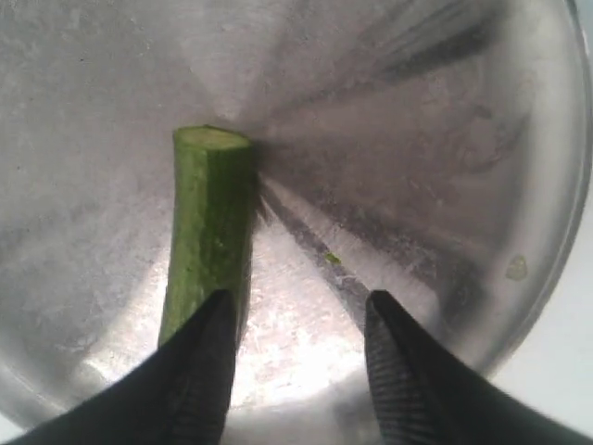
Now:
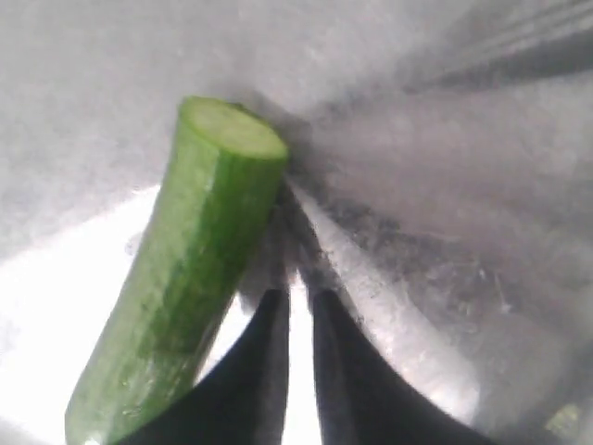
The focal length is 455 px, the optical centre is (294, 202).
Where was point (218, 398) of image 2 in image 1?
on the gripper
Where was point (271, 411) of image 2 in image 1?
on the gripper
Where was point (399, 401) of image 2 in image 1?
on the gripper
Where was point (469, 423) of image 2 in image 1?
on the gripper
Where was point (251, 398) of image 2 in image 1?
on the gripper
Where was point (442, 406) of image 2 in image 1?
on the gripper
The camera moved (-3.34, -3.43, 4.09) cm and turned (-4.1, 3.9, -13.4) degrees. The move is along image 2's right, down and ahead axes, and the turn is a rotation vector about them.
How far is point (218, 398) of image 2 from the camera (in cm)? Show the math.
Match in image 1: it moves with the camera, so can't triangulate
Depth ≈ 7.0 cm
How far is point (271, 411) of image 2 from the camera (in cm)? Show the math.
Match in image 1: it moves with the camera, so can't triangulate
Depth ≈ 9.9 cm
